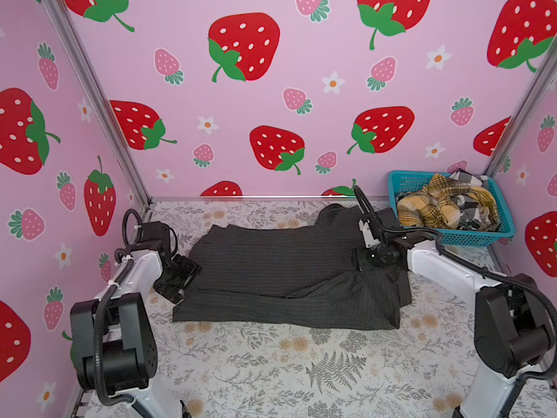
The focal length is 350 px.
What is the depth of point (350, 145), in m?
1.109
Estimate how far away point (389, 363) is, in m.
0.874
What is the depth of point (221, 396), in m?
0.823
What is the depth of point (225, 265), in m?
1.054
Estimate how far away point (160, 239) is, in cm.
76.2
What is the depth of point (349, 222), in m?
1.129
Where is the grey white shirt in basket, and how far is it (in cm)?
(473, 217), 100.5 cm
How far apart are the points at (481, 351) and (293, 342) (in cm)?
48.4
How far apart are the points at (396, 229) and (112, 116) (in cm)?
85.2
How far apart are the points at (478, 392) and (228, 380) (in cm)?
54.5
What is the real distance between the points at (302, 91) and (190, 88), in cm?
31.3
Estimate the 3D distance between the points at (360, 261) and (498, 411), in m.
0.400
